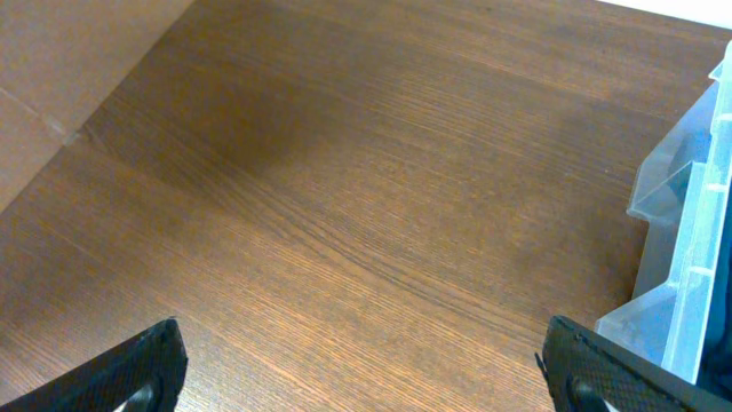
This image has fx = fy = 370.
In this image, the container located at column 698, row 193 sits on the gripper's right.
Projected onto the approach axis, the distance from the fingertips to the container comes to 0.120 meters.
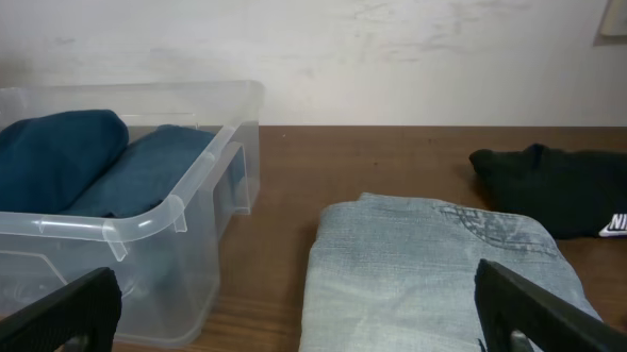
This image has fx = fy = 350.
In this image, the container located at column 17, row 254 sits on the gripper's left.
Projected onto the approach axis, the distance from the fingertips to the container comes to 0.106 meters.
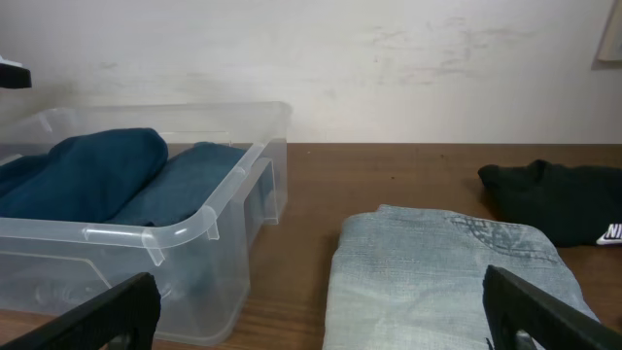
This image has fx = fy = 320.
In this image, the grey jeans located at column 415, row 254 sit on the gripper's right.
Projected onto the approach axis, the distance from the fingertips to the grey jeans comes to 0.148 meters.
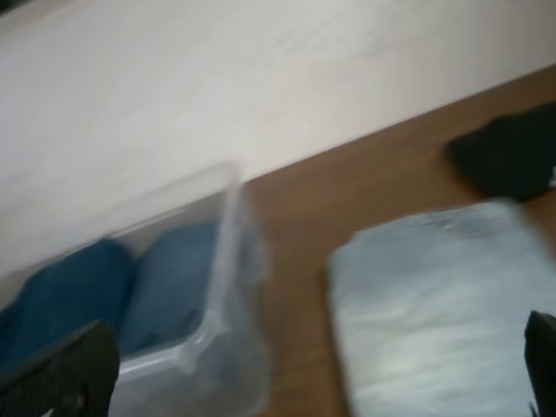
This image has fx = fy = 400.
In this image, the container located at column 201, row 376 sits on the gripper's left.
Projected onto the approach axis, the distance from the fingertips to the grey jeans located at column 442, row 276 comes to 0.226 meters.
